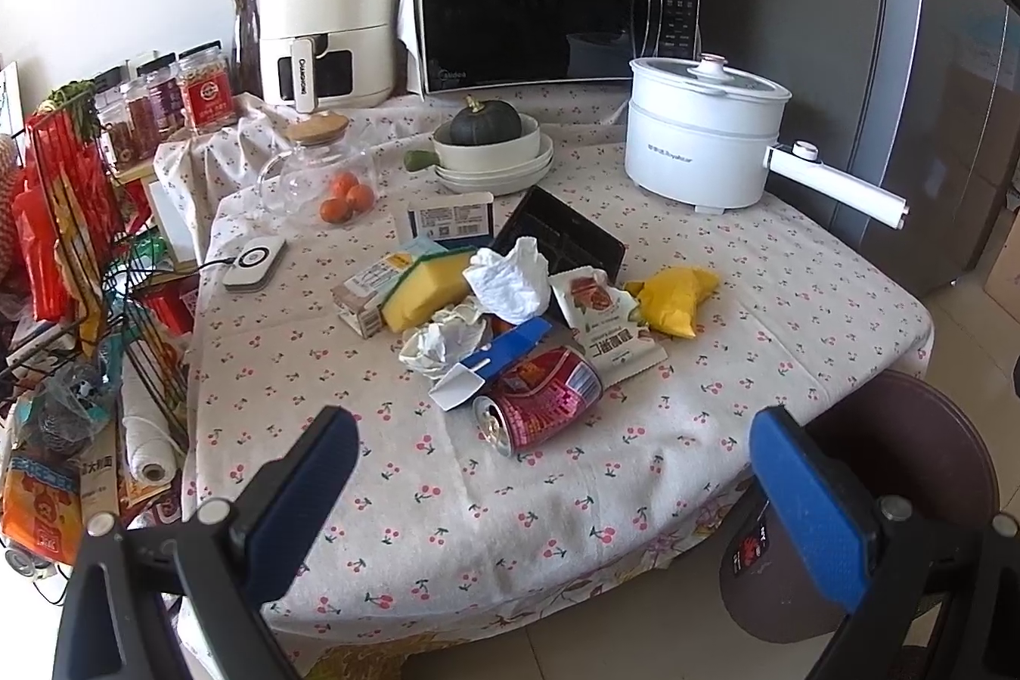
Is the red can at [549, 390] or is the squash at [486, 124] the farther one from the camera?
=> The squash.
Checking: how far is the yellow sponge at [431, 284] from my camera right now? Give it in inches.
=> 13.6 inches.
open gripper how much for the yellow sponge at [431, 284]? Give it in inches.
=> 1.6 inches.
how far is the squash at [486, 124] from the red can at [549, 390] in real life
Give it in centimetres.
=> 40.2 centimetres.
